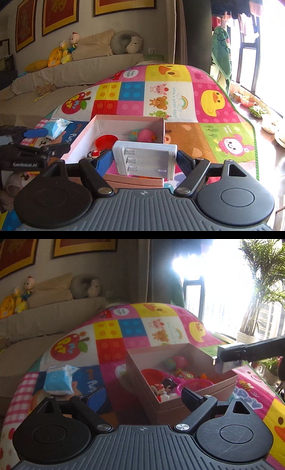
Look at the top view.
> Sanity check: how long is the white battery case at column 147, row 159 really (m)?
0.062 m.
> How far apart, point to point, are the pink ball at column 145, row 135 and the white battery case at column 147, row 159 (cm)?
21.8 cm.
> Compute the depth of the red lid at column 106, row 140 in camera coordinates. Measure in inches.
14.2 in.
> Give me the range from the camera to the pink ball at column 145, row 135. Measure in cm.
34.6 cm.
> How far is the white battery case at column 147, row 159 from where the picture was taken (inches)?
5.0 in.
